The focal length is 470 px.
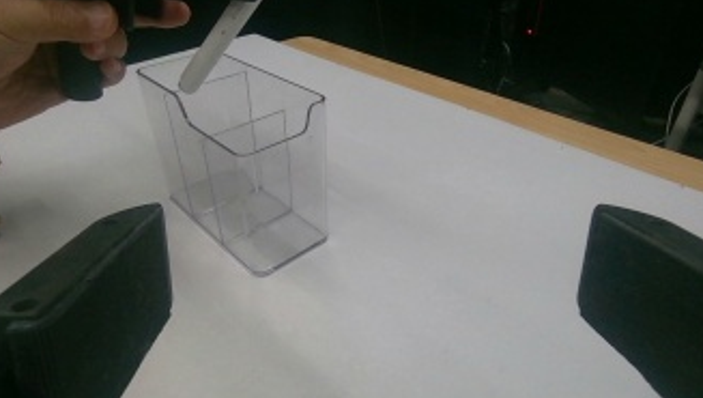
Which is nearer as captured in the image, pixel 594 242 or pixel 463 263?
pixel 594 242

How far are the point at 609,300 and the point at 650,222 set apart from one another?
15 mm

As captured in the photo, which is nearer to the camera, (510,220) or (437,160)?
(510,220)

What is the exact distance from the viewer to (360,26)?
1.633 m

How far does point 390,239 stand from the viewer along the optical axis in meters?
0.320

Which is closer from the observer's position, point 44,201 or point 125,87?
point 44,201

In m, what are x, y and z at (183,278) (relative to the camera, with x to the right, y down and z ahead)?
(-0.104, 0.049, 0.285)

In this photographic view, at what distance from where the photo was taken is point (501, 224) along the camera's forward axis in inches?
13.21

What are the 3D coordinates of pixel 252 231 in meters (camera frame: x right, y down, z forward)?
(-0.057, 0.018, 0.265)

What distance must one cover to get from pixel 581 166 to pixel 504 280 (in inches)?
6.64

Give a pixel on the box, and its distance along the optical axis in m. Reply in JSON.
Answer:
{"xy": [246, 183], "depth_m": 0.244}

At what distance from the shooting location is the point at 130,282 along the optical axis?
0.073m

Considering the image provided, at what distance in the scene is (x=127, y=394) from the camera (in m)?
0.218

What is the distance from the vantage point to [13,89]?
272 mm

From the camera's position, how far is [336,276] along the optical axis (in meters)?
0.290

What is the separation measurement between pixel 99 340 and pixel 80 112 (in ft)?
1.669

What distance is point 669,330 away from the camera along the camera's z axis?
0.237 feet

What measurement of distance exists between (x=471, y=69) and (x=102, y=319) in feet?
5.470
